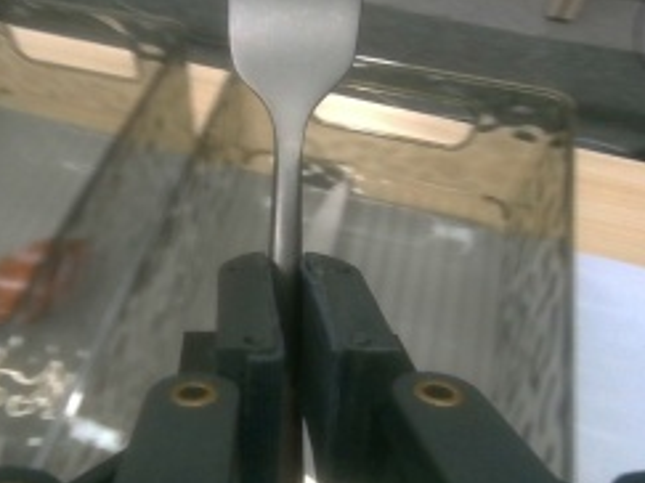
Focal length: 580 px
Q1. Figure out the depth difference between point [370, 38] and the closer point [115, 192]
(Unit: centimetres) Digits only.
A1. 126.6

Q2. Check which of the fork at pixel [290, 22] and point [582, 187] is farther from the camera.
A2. point [582, 187]

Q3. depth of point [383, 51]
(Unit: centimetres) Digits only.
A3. 151.8

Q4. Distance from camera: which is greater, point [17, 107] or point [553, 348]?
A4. point [17, 107]

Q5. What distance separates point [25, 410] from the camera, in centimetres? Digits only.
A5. 21.2

